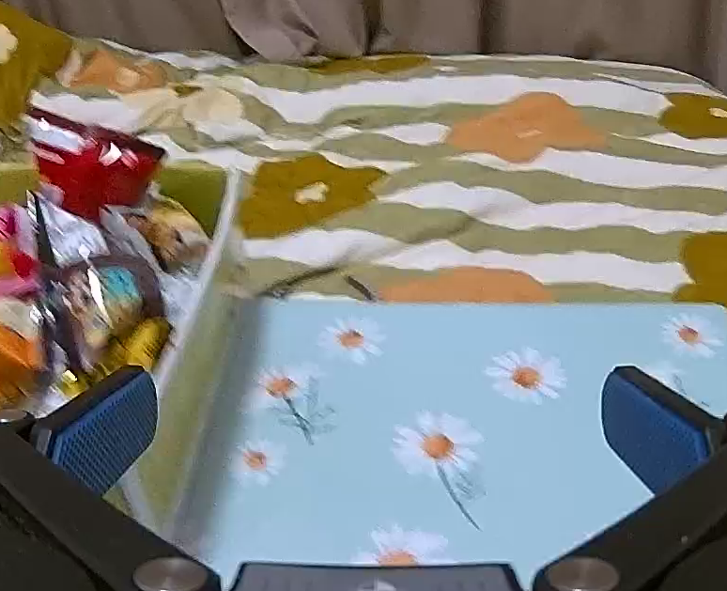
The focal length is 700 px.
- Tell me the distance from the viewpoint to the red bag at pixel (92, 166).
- 48.4 cm
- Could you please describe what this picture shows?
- A gripper with blue pads is held over a light blue daisy-print surface, beside a green container of colourful packets, with striped floral bedding and a brownish curtain behind.
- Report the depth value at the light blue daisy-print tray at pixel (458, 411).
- 50.6 cm
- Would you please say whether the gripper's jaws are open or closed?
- They are open.
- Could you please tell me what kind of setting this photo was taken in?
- It appears to be a bedroom, with a bed covered in patterned bedding.
